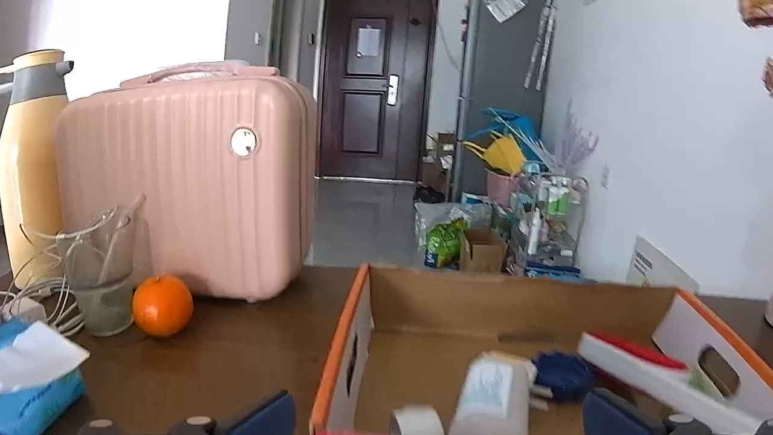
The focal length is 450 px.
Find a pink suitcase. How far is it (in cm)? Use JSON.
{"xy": [190, 181], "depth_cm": 38.8}
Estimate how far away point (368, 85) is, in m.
4.307
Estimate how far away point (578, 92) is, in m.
2.139
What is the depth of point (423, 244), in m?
2.667
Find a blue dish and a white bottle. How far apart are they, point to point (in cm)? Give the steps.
Blue dish: pixel (562, 372), depth: about 36.1 cm
White bottle: pixel (490, 393), depth: about 25.5 cm
Gap across the image: about 7.3 cm
Depth gap = 36.1 - 25.5 = 10.6 cm
Distance = sqrt(gap across the image^2 + depth gap^2) = sqrt(7.3^2 + 10.6^2) = 12.9 cm
